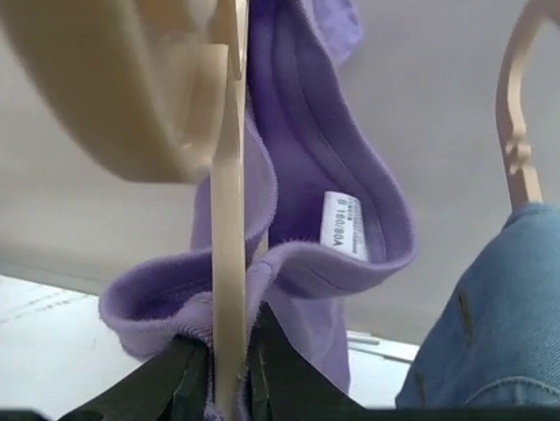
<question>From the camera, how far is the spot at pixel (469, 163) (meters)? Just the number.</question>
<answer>0.42</answer>
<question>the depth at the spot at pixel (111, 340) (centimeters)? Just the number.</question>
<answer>66</answer>
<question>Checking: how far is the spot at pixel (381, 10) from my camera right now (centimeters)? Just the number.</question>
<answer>35</answer>
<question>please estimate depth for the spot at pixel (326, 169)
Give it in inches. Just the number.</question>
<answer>7</answer>
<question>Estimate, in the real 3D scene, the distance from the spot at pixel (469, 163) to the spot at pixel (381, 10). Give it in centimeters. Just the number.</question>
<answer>14</answer>
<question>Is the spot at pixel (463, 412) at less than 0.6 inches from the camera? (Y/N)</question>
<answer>N</answer>
